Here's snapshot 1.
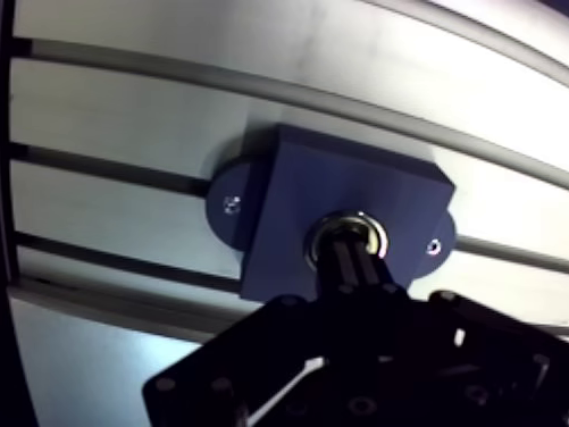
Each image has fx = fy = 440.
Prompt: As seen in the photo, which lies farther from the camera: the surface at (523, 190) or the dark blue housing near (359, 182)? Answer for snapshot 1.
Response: That would be the surface at (523, 190).

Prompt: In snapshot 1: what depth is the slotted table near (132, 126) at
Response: 17.6 cm.

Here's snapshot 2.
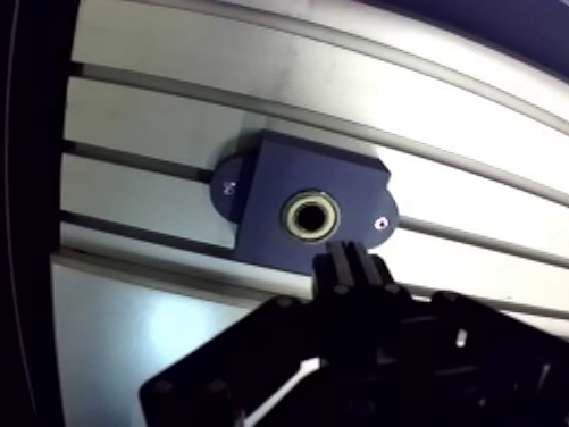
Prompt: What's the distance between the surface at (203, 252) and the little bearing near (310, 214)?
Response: The distance is about 8.1 cm.

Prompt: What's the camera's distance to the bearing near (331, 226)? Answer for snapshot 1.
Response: Around 17.3 cm.

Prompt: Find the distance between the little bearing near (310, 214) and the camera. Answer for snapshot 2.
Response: Roughly 25.3 cm from the viewpoint.

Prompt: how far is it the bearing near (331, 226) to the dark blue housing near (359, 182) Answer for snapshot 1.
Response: It's about 2.1 cm.

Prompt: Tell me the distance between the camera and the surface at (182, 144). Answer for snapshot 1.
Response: That's 18.1 cm.

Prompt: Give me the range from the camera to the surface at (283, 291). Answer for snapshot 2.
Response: I'd estimate 30.0 cm.

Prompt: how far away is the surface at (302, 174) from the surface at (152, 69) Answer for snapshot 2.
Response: Estimated: 10.5 cm.

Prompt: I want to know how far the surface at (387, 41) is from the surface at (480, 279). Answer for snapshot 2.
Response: Roughly 19.0 cm.

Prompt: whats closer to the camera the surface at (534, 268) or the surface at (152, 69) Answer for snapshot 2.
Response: The surface at (152, 69) is closest.

